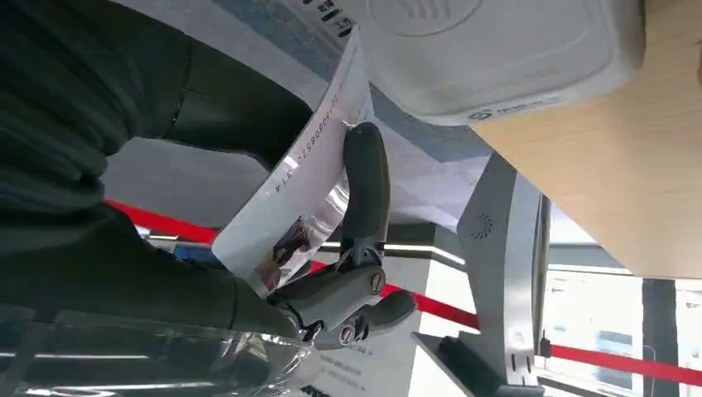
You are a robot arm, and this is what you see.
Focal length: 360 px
What distance is the spot at pixel (527, 294) from the camera at?

About 124 cm.

What's the distance between the spot at pixel (632, 19) and the spot at pixel (522, 294)?

About 130 cm.

Estimate how far from the lens the spot at pixel (403, 365) is.

About 309 cm.

